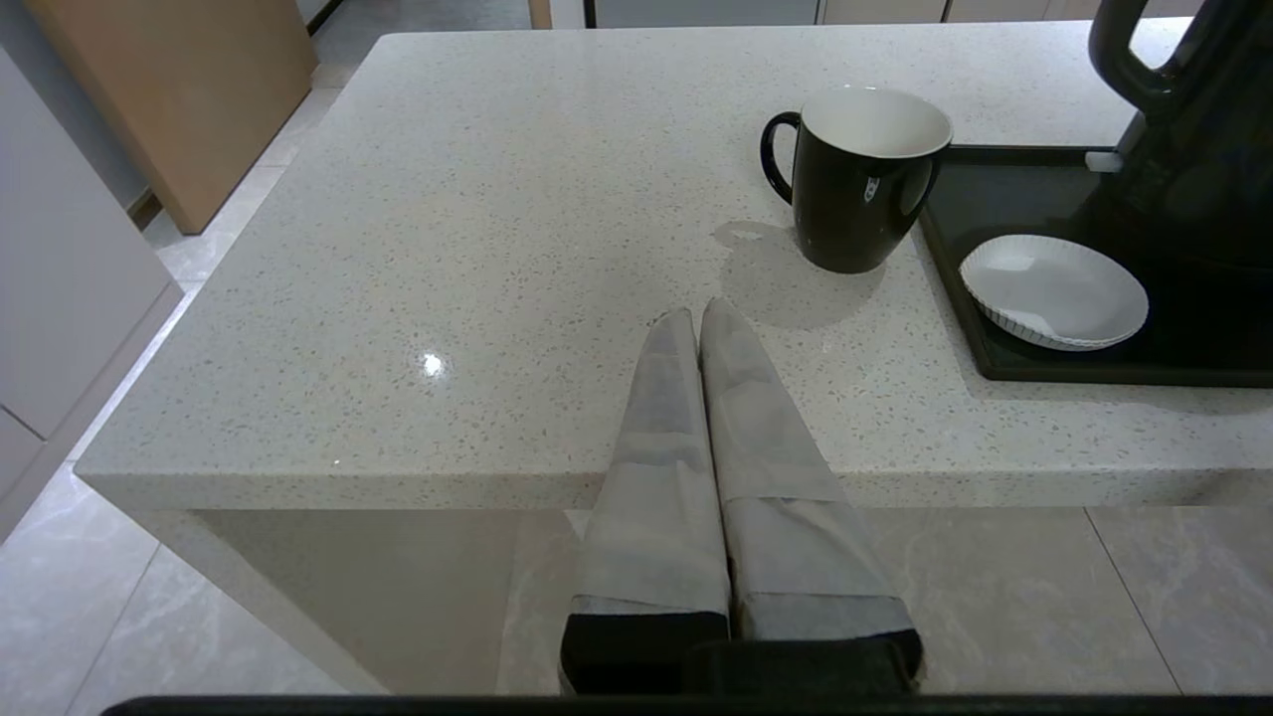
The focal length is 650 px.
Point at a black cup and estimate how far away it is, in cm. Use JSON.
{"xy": [872, 137], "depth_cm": 42.5}
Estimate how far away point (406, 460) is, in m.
0.35
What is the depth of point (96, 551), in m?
1.27
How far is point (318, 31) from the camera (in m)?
2.94
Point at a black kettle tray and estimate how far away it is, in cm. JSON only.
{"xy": [1014, 190], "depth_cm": 49.8}
